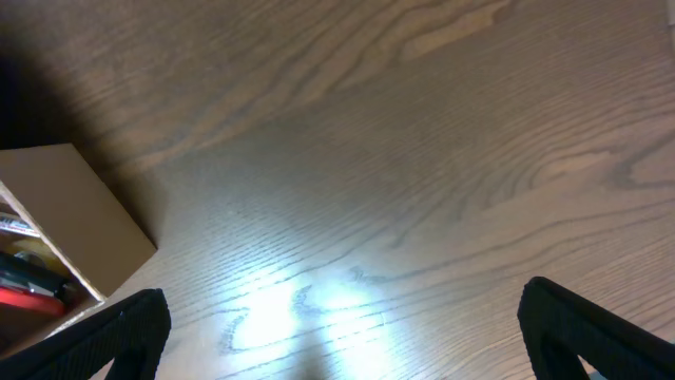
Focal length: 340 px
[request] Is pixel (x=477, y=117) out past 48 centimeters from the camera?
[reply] No
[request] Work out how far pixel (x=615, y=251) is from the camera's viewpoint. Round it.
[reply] 40 centimeters
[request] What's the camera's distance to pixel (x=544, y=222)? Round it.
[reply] 39 centimeters
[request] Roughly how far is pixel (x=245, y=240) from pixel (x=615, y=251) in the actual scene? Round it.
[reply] 43 centimeters
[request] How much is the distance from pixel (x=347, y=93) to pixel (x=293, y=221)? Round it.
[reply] 14 centimeters
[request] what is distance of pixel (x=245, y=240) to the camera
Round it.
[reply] 36 centimeters
